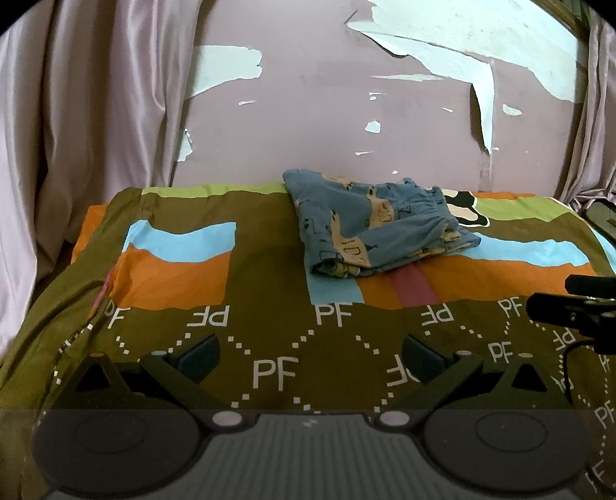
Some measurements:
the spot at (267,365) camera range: 187 mm.
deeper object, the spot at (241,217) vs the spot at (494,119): The spot at (494,119).
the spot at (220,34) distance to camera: 323 mm.
